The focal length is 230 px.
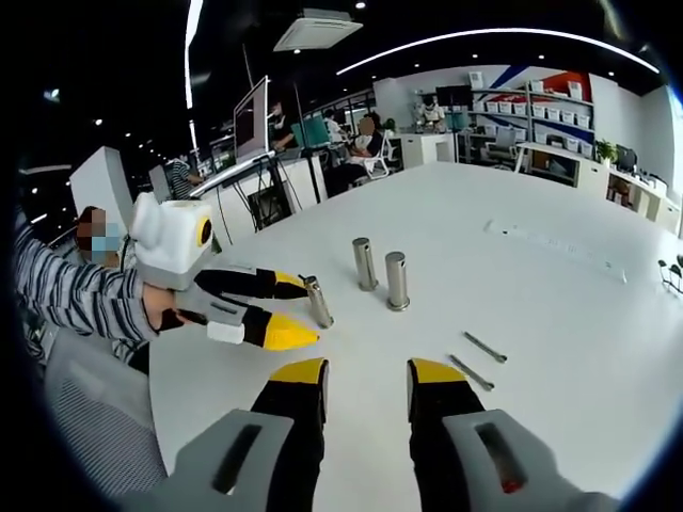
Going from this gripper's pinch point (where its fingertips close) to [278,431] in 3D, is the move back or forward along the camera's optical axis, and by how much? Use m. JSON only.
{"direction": "back", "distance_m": 0.074}

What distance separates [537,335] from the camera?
0.549ft

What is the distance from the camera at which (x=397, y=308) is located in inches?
9.53

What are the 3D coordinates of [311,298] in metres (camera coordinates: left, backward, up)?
(0.044, -0.218, -0.036)

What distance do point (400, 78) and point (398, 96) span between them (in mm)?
560

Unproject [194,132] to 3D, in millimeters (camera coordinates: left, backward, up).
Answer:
(3418, -3294, 2721)

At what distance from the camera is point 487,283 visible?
0.249 metres

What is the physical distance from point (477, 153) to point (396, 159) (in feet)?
7.015

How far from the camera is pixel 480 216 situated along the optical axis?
407 mm

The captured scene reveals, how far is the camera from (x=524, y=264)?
0.261 meters

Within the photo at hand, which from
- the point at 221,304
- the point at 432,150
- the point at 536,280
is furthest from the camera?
the point at 432,150

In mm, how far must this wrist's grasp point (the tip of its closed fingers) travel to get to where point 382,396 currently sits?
65

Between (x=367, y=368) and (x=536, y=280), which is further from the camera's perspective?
(x=536, y=280)

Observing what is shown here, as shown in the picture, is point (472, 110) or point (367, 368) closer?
point (367, 368)

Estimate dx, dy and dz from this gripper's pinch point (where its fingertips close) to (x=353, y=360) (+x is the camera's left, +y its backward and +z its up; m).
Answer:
(0.006, -0.074, -0.032)

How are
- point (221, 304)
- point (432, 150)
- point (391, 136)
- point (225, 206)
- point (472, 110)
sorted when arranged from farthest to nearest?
1. point (472, 110)
2. point (391, 136)
3. point (432, 150)
4. point (225, 206)
5. point (221, 304)

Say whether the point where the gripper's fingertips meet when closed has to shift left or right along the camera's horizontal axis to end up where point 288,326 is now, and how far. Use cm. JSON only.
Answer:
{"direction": "left", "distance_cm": 5.9}

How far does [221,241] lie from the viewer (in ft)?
5.805

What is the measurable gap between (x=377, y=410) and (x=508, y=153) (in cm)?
453.7

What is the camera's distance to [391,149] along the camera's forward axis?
3331 millimetres

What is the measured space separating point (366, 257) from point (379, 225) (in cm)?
19.3

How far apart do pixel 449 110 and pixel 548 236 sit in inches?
178.39

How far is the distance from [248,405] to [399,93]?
643.2 cm

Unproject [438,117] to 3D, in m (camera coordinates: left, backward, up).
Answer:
(-1.548, -3.454, 2.707)

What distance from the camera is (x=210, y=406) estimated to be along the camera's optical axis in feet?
0.521

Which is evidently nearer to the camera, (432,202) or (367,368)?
(367,368)

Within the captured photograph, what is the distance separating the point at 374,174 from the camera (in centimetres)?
232.7
